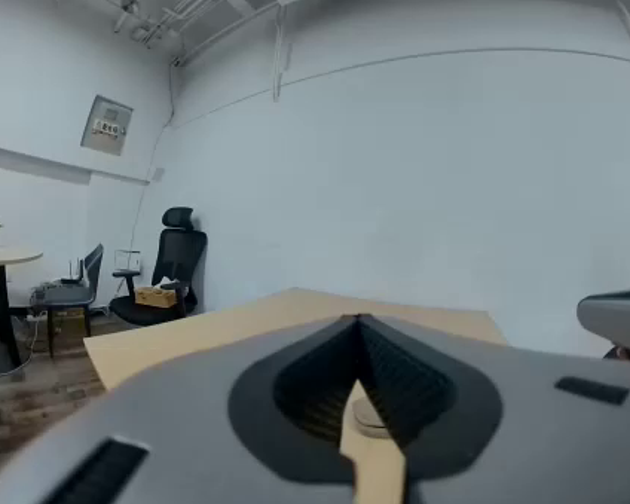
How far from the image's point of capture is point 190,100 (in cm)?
178.8

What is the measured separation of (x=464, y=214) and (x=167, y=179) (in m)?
2.455

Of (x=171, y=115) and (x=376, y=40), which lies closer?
(x=376, y=40)

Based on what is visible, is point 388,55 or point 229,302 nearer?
point 388,55

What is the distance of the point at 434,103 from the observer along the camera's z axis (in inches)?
33.26

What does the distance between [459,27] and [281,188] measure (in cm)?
145.0

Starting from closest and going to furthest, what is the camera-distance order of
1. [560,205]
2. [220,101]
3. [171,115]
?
[560,205], [220,101], [171,115]

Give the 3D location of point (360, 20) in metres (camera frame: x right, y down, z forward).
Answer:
(0.237, -1.511, 0.969)

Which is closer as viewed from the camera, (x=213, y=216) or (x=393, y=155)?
(x=393, y=155)

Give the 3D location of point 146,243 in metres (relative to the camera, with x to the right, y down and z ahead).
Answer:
(-1.636, -0.028, 1.989)

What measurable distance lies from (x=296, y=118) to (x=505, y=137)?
1179 mm

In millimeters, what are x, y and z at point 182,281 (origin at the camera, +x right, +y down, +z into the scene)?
(-950, 234, 1554)

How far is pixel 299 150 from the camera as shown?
1.229m

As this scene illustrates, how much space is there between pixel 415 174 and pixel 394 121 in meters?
0.312

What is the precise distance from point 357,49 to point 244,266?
5.112 feet

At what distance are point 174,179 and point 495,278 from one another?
2.494m

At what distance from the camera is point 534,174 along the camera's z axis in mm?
663

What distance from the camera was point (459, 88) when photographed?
0.772m

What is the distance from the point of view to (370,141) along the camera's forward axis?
1024 mm

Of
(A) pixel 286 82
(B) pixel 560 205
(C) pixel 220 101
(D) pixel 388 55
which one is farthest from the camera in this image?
(C) pixel 220 101

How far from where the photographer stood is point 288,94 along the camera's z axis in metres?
1.252

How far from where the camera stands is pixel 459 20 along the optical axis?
0.681m

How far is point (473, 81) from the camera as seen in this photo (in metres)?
0.731
